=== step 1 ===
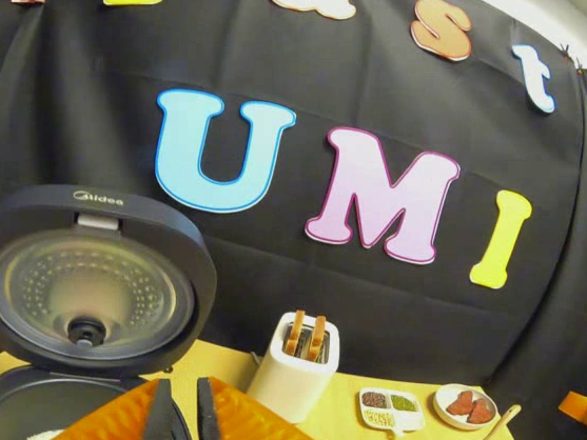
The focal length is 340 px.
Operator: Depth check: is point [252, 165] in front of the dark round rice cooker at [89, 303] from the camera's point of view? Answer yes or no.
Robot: no
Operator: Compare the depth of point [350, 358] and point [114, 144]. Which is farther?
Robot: point [350, 358]
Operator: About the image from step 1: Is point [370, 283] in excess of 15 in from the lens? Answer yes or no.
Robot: yes
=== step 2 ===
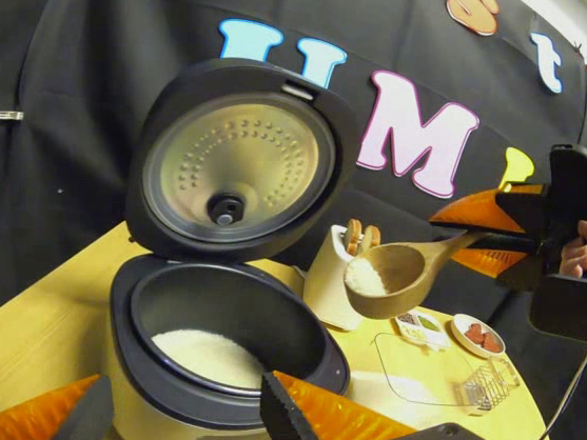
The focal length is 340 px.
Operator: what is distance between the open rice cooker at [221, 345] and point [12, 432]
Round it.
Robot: 14 in
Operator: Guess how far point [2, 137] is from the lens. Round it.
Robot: 24 in
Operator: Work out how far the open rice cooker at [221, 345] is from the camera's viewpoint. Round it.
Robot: 16 in
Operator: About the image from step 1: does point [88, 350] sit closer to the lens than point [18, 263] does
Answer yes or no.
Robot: no
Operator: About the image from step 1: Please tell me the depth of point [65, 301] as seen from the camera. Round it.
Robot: 10 in
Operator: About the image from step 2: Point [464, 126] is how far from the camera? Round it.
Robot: 34 in
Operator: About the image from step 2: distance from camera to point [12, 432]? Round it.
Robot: 2 in
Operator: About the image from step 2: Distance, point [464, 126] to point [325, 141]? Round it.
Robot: 30 in
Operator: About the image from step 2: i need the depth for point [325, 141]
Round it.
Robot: 13 in
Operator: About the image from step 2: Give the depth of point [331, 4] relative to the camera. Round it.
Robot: 29 in
